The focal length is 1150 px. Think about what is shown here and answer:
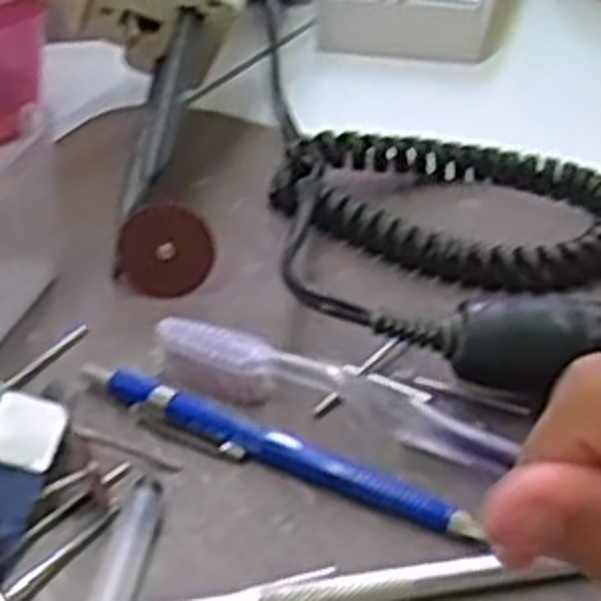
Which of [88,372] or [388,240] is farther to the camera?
[388,240]

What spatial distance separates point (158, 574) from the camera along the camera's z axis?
299 millimetres

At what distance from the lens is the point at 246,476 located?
32.5 centimetres

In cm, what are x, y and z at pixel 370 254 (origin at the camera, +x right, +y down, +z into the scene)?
(2.5, -1.6, 40.7)

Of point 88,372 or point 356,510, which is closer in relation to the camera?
point 356,510

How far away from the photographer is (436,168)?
1.446 feet

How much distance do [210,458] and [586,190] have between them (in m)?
0.187

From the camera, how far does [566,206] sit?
0.430 m

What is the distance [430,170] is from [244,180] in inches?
2.83

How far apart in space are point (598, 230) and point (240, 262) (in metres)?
0.125

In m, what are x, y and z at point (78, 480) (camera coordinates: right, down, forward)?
(-0.059, 0.047, 0.306)

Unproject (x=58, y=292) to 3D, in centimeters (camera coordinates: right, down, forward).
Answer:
(-8.2, -0.3, 39.3)

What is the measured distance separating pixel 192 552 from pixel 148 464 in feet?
0.107

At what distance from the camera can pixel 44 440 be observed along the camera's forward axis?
312mm

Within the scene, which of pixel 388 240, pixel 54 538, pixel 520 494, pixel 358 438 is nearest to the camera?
pixel 520 494

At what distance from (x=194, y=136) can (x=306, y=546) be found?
22.6cm

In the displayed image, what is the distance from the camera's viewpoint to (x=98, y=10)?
43.9cm

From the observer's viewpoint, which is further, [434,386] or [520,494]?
[434,386]

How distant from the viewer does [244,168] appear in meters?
0.453

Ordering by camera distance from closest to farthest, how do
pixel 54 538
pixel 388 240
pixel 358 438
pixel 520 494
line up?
1. pixel 520 494
2. pixel 54 538
3. pixel 358 438
4. pixel 388 240

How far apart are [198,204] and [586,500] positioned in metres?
0.263

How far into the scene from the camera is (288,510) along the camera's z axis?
12.38 inches

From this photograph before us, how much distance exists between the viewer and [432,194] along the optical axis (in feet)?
1.443
